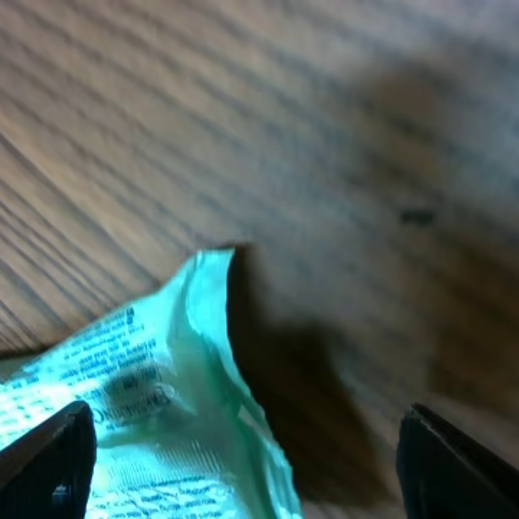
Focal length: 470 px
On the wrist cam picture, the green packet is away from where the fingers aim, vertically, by 1 inch down.
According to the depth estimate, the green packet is 5 inches from the camera.
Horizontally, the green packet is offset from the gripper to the left.
